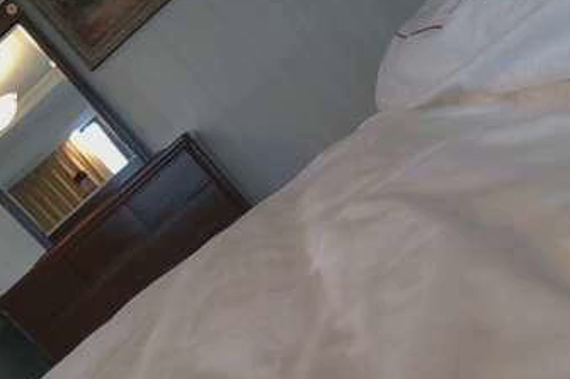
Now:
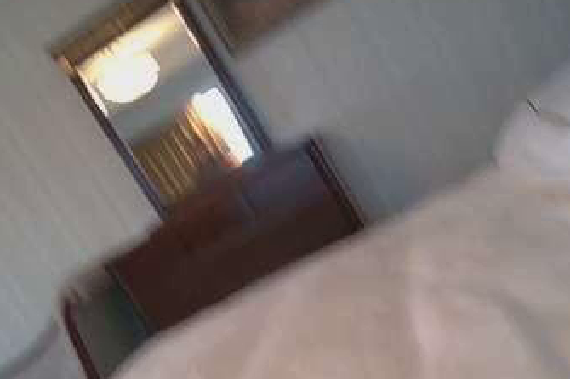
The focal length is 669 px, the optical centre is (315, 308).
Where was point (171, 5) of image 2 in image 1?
[18, 28]
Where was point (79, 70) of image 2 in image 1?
out of view
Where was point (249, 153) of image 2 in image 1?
[129, 167]
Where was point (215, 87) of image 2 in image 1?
[83, 108]
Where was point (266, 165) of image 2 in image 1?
[147, 173]
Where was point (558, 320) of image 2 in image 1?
[468, 193]
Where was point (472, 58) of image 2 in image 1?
[337, 32]
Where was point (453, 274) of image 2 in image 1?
[345, 197]
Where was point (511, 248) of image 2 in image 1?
[402, 153]
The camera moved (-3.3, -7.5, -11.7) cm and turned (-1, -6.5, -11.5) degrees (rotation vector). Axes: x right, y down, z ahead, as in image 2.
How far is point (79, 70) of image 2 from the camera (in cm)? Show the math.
Match in image 1: out of view, so can't triangulate
Estimated depth ≈ 325.6 cm
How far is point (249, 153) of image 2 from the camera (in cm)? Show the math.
Match in image 1: (129, 167)
Lens distortion: small
With the camera's turn undone = (129, 167) rotated by (1, 6.5, 11.5) degrees = (240, 132)
Disparity in y = 132 - 153 = -21 px
Pixels from centre = 132 - 308 = -176 px
Depth = (focal length · move down - pixels from centre · move ahead) / disparity = (669 · (-7.5) - (-176) · (-11.7)) / (-21) = (-5017.5 - 2059.2) / (-21) = -7076.7 / (-21) = 337.0 cm
